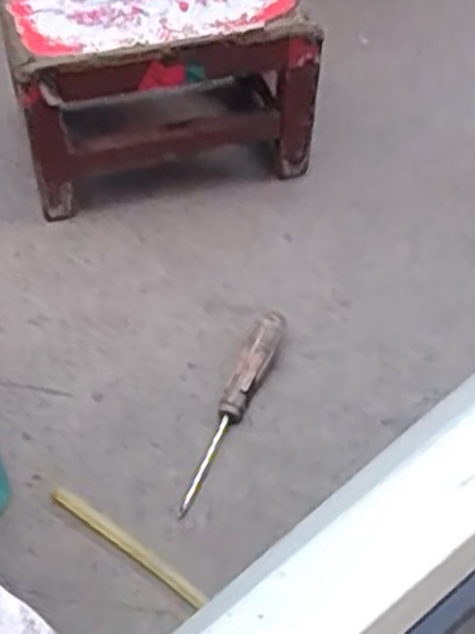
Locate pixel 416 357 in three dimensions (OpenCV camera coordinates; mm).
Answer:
(166, 39, 848)

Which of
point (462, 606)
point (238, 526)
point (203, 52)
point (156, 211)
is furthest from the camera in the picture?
point (156, 211)

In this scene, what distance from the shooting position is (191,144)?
35.97 inches

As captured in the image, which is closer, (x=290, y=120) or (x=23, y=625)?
(x=23, y=625)

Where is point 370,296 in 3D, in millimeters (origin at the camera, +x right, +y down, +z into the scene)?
(128, -18, 892)

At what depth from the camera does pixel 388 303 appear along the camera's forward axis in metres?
0.889

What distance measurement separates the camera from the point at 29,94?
32.97 inches

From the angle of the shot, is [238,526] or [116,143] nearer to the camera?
[238,526]

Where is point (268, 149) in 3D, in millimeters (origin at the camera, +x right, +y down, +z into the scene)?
(33, -176, 1004)

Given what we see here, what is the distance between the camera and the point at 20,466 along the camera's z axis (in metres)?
0.748

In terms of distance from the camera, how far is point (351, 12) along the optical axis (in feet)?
3.869

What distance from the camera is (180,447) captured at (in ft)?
2.519

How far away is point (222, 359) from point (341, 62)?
462 mm

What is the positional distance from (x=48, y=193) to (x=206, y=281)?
183 millimetres

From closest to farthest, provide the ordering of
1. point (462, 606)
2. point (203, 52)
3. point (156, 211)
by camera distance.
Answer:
point (462, 606), point (203, 52), point (156, 211)

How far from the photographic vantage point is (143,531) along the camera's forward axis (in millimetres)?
715

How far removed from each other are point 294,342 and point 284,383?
2.10 inches

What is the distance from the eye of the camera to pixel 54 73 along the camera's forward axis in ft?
2.692

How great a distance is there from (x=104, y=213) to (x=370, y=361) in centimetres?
31.6

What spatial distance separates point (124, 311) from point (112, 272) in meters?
0.052

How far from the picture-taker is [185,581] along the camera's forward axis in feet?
2.218

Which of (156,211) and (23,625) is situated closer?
(23,625)

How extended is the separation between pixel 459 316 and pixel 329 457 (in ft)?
0.739
